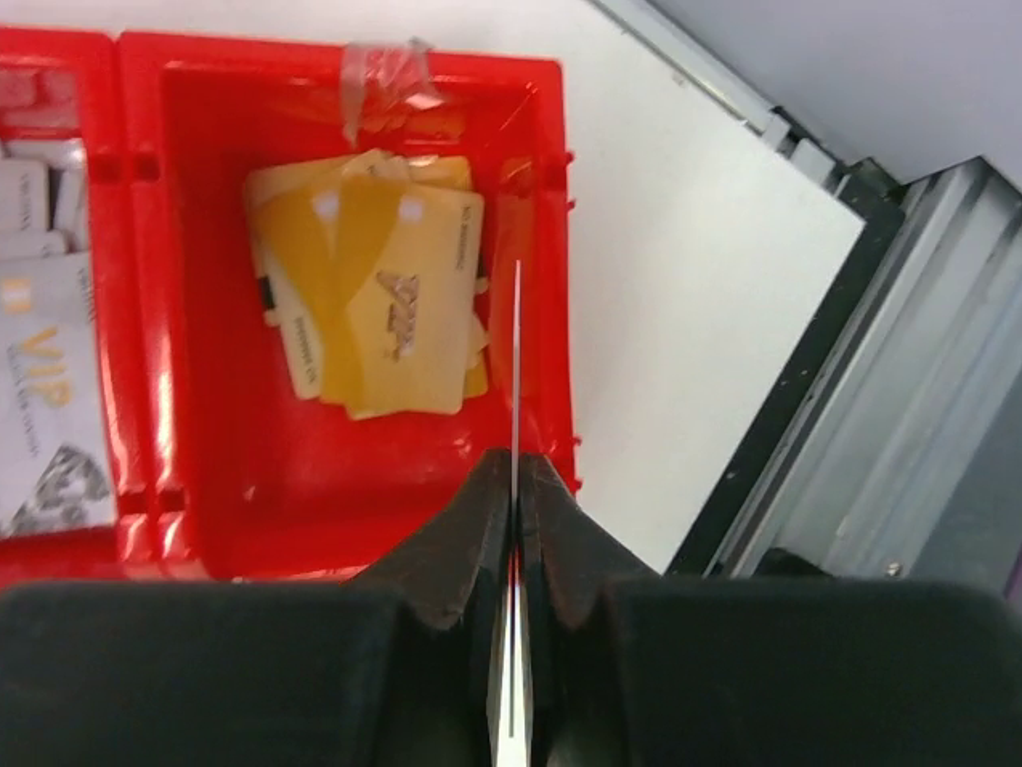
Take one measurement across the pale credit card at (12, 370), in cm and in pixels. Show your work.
Actual span ≈ 9.3 cm
Opposite edges: (1, 261), (30, 533)
Span in pixels = √((30 − 1)² + (533 − 261)²) = 274 px
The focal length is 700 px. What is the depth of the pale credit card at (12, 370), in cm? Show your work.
Depth = focal length × actual span ÷ span in pixels = 700 × 9.3 ÷ 274 = 23.8 cm
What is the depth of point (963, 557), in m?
0.356
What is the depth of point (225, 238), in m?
0.245
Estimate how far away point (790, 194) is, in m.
0.314
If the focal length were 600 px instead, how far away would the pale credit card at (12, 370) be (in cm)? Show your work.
Depth = focal length × actual span ÷ span in pixels = 600 × 9.3 ÷ 274 = 20.4 cm
